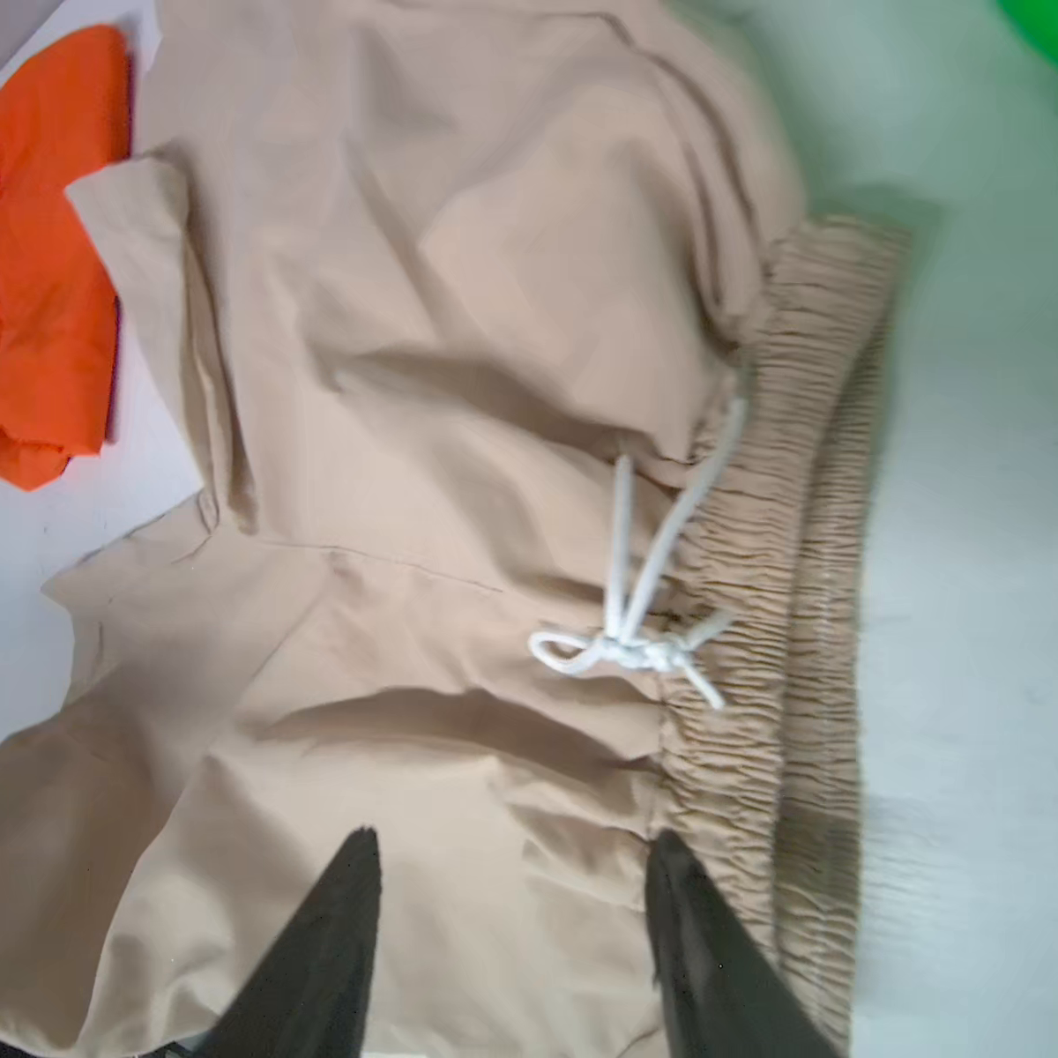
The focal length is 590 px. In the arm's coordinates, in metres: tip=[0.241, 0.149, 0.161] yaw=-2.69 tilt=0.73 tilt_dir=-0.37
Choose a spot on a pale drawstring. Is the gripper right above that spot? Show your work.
Pale drawstring: at (619, 644)
Spot straight below the gripper: (698, 693)
Error right in the picture: about -0.023 m
Error up in the picture: about 0.016 m
Picture right, in the arm's axes = (cos(yaw), sin(yaw)) = (cos(-2.69), sin(-2.69)) = (-0.900, -0.436)
Picture up, in the arm's axes = (-sin(yaw), cos(yaw)) = (0.436, -0.900)
Move = error right * picture right + error up * picture up = -0.023 * (-0.900, -0.436) + 0.016 * (0.436, -0.900) = (0.028, -0.004) m
Target = tip + move = (0.241, 0.149) + (0.028, -0.004) = (0.269, 0.145) m
Length of the move = sqrt(0.028^2 + (-0.004)^2) = 0.028 m
Lined up (within 0.02 m)? 0.028 >= 0.02, so no
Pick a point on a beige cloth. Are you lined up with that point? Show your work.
Beige cloth: at (495, 236)
Spot straight below the gripper: (698, 693)
Error right in the picture: about -0.093 m
Error up in the picture: about 0.180 m
Picture right, in the arm's axes = (cos(yaw), sin(yaw)) = (cos(-2.69), sin(-2.69)) = (-0.900, -0.436)
Picture up, in the arm's axes = (-sin(yaw), cos(yaw)) = (0.436, -0.900)
Move = error right * picture right + error up * picture up = -0.093 * (-0.900, -0.436) + 0.180 * (0.436, -0.900) = (0.162, -0.121) m
Target = tip + move = (0.241, 0.149) + (0.162, -0.121) = (0.403, 0.028) m
Length of the move = sqrt(0.162^2 + (-0.121)^2) = 0.202 m
Lined up (within 0.02 m)? 0.202 >= 0.02, so no
